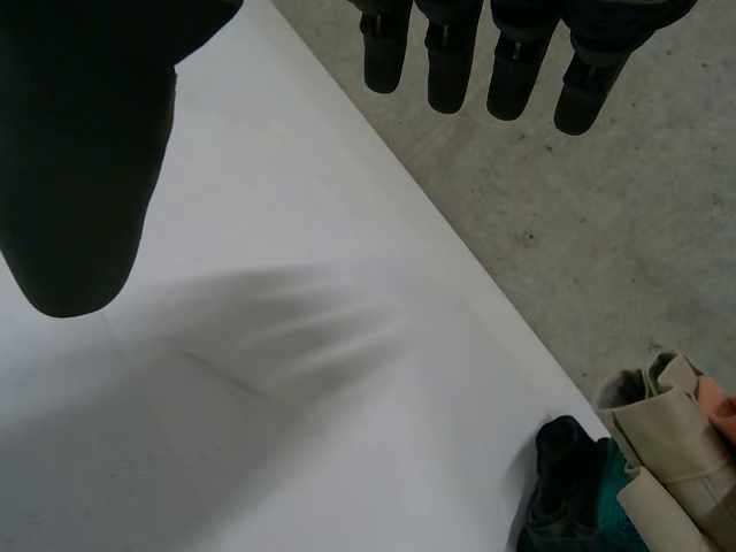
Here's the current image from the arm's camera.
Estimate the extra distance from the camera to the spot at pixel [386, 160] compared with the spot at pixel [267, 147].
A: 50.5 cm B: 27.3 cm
B: 27.3 cm

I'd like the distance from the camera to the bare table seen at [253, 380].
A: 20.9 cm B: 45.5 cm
A: 20.9 cm

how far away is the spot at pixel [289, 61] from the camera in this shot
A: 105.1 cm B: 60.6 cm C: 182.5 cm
B: 60.6 cm

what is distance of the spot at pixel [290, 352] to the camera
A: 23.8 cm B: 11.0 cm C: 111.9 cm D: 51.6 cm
A: 23.8 cm

